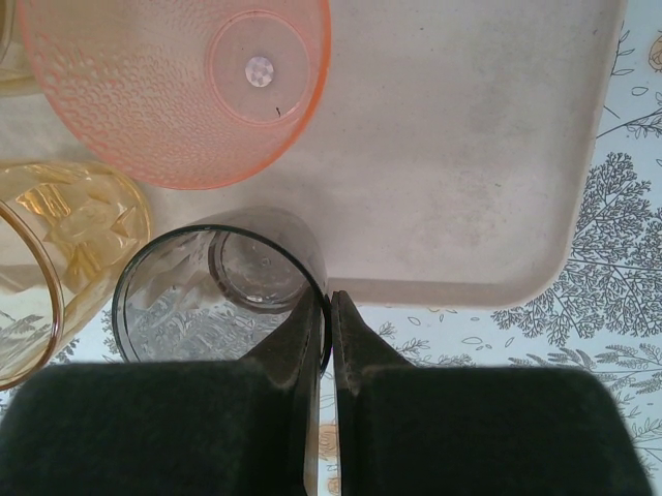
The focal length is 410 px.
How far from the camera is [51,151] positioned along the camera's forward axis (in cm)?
20.6

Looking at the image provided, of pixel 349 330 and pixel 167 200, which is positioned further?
pixel 167 200

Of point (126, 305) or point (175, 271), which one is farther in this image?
point (175, 271)

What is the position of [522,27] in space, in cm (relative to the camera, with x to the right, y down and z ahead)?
(8.4, -9.7, 17.8)

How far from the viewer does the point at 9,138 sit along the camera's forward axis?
206 mm

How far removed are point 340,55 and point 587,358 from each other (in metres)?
0.21

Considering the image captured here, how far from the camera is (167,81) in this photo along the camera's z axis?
0.16m

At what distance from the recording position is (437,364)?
0.24m

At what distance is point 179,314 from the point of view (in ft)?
0.53

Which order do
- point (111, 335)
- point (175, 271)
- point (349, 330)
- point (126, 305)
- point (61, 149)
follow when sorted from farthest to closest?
point (111, 335) > point (61, 149) > point (175, 271) > point (126, 305) > point (349, 330)

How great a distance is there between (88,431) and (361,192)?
182 millimetres

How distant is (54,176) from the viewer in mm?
153

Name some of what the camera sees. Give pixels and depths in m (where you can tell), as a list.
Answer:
- small smoky grey glass (207, 289)
- tray (465, 155): 0.197 m

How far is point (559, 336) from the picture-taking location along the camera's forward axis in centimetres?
22.9

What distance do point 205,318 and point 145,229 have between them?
0.231ft

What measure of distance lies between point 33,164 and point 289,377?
0.463 feet

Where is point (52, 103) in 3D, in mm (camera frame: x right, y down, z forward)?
(-71, -36, 102)

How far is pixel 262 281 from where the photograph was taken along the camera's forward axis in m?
0.20
